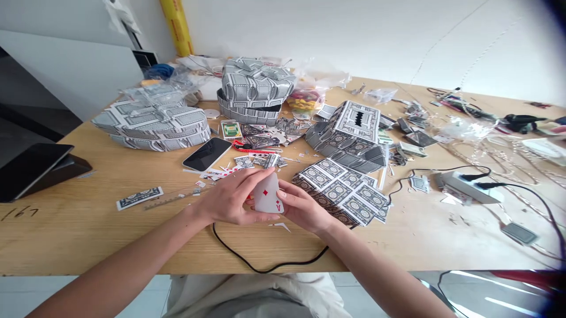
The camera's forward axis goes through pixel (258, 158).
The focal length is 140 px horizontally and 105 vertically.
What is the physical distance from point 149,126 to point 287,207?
37.9 cm

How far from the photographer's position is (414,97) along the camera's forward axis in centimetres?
87.2

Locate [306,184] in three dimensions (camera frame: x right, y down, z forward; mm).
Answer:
(113, 80, 325)

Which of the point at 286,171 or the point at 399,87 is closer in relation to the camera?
the point at 286,171

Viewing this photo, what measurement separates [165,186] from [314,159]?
0.42m

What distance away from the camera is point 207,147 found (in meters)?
0.47

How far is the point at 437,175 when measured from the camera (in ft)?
1.55

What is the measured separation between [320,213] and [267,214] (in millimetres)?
85

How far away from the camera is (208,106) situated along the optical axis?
55.6 cm

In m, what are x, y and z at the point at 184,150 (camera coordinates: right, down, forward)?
(-0.217, -0.031, 0.408)

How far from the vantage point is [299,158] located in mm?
439

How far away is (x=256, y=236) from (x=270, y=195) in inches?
5.61

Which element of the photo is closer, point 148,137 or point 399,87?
point 148,137

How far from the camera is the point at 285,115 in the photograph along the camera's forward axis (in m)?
0.58

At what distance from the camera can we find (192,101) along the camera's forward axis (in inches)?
20.22

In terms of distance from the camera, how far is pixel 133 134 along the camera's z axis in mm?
317

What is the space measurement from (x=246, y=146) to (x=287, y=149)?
141 millimetres

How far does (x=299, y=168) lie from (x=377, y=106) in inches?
28.56

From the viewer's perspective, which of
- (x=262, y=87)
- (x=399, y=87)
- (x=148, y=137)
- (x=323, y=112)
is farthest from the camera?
(x=399, y=87)

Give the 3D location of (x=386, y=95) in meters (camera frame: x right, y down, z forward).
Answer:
(0.663, -0.430, 0.717)

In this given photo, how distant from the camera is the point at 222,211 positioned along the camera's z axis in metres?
0.23

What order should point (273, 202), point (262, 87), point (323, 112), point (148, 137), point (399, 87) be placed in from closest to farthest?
point (273, 202), point (148, 137), point (262, 87), point (323, 112), point (399, 87)
